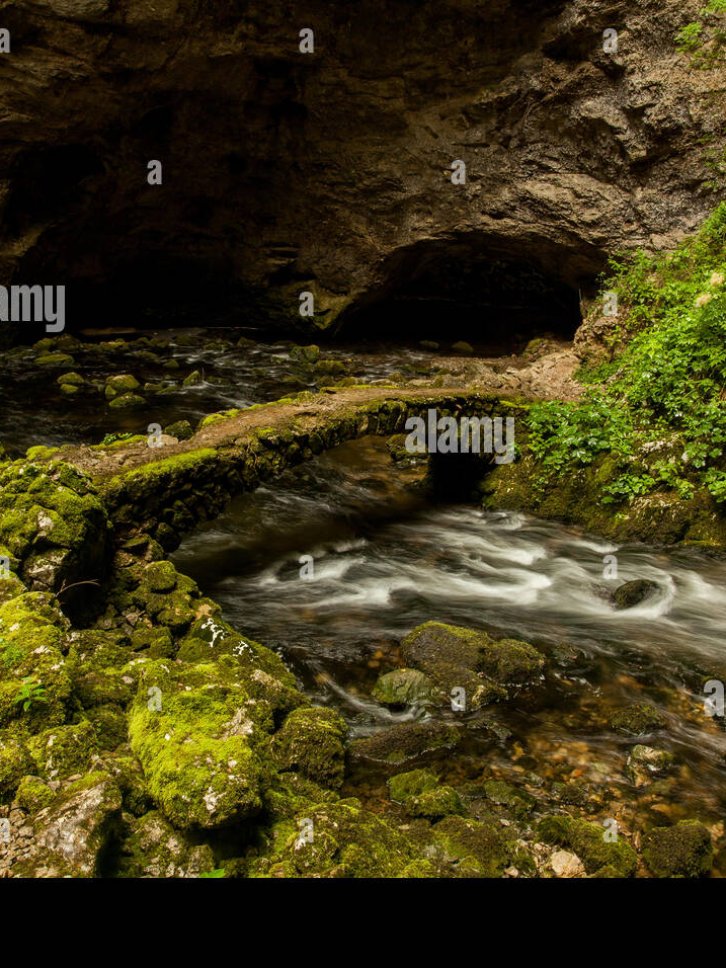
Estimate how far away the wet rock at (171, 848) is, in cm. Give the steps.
Edge pixels: (116, 863), (215, 863)
Real size ≈ 39.2 cm
Size in the image = 215 − 116 = 99 px
Focal length ≈ 650 px
Depth = focal length × real size ÷ size in the image = 650 × 39.2 ÷ 99 = 257.4 cm
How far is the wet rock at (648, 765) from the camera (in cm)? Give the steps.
Edge pixels: (626, 765), (674, 765)
Real size ≈ 33.1 cm
Size in the image = 674 − 626 = 48 px
Depth = focal length × real size ÷ size in the image = 650 × 33.1 ÷ 48 = 448.2 cm
